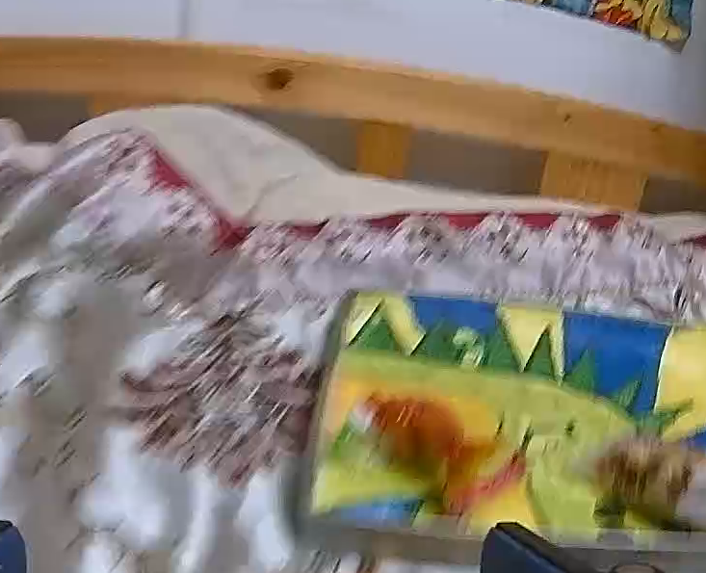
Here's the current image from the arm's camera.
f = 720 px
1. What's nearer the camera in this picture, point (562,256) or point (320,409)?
Point (320,409) is closer.
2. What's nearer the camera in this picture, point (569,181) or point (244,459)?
Point (244,459) is closer.
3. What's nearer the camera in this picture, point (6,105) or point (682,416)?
Point (682,416) is closer.
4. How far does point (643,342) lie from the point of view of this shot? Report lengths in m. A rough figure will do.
It's about 0.56m away.
